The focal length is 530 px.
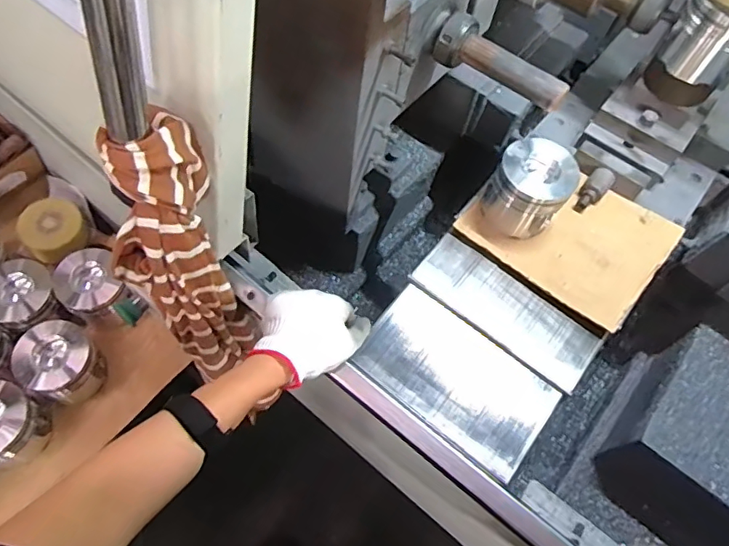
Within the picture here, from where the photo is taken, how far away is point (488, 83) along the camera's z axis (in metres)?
0.81

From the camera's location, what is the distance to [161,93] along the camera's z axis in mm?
437

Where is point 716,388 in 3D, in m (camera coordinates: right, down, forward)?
(0.497, 0.164, 0.780)

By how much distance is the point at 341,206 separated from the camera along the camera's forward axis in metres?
0.79

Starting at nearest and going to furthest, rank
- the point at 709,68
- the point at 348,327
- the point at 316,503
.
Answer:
1. the point at 348,327
2. the point at 709,68
3. the point at 316,503

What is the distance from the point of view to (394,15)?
1.800ft

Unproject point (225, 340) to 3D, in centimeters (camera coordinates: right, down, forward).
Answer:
(-14.8, 7.2, 55.6)

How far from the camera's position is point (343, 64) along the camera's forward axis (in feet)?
1.88

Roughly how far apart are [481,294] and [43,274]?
0.59 m

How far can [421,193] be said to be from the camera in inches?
39.85

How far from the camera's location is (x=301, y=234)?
3.411 ft

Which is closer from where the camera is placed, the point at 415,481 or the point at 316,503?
the point at 415,481

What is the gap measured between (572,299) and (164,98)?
51.3cm

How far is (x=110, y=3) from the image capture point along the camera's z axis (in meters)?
0.31

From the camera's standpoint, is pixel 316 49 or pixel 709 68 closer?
pixel 316 49

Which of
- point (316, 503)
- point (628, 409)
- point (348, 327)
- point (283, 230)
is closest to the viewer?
point (348, 327)

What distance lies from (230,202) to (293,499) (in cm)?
99.9

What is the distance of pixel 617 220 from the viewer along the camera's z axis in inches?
28.74

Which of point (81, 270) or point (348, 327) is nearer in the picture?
point (348, 327)

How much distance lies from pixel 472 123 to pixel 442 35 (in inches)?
9.93

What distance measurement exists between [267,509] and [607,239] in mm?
991

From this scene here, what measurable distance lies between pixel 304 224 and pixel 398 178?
0.749 feet

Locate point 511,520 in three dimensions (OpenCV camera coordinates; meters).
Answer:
(0.142, 0.242, 0.524)
